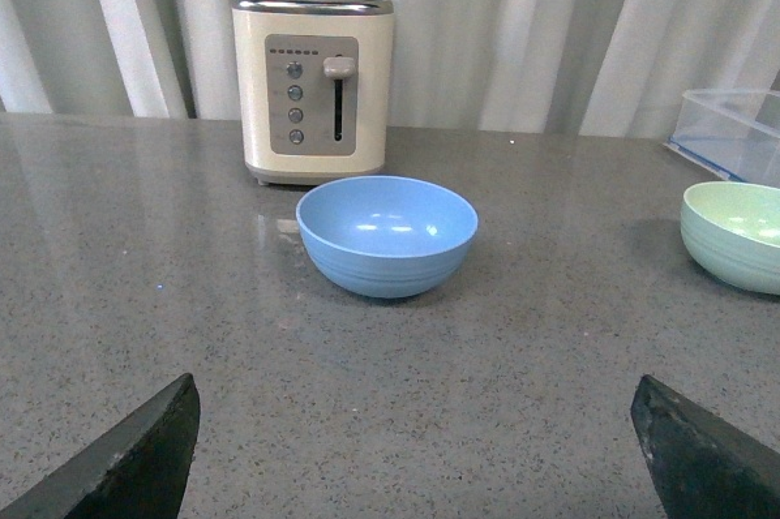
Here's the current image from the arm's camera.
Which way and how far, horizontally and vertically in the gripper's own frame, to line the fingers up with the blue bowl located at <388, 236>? 1.4cm to the right, then 11.8cm down
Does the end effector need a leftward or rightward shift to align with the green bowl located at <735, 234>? right
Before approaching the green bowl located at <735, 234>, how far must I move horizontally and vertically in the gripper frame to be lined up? 27.3cm to the right, then 9.2cm down
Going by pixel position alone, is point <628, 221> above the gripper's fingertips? yes
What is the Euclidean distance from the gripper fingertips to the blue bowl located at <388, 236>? 34.8cm
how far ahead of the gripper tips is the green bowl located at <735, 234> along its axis 27.8cm
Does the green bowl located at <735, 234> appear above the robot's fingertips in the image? yes
